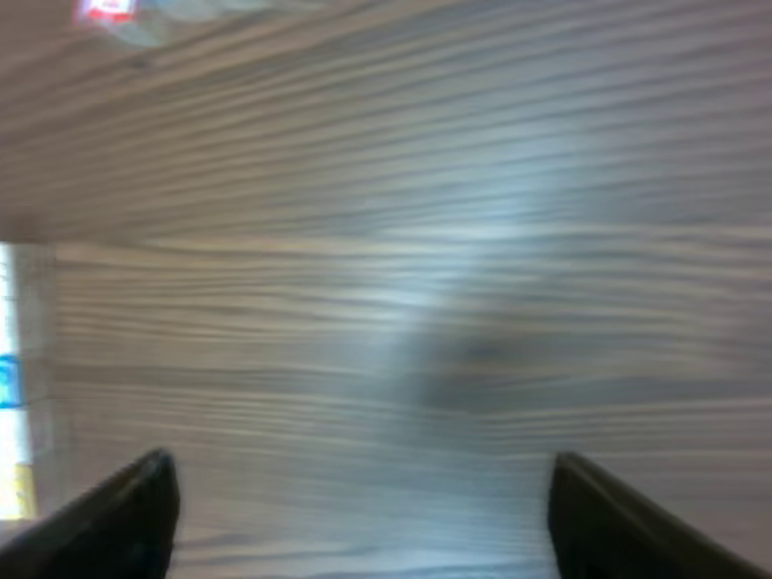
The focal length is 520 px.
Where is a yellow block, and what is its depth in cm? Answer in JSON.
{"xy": [2, 481], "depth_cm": 28.5}
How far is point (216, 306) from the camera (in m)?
0.286
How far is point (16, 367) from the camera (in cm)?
28.7
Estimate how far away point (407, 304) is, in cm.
26.3
